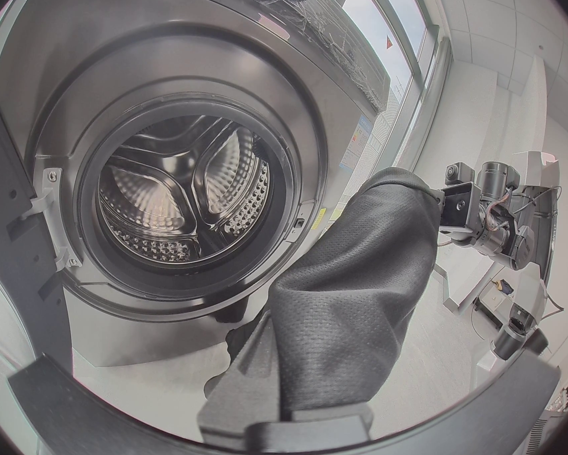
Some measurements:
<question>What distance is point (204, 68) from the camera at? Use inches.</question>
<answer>4.7 in</answer>
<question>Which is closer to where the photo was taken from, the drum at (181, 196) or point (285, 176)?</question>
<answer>Point (285, 176)</answer>
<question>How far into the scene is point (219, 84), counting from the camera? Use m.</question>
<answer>0.139 m</answer>
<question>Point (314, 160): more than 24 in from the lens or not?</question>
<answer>No</answer>
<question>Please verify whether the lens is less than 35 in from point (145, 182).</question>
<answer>Yes</answer>
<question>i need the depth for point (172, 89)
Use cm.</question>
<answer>11.7 cm</answer>
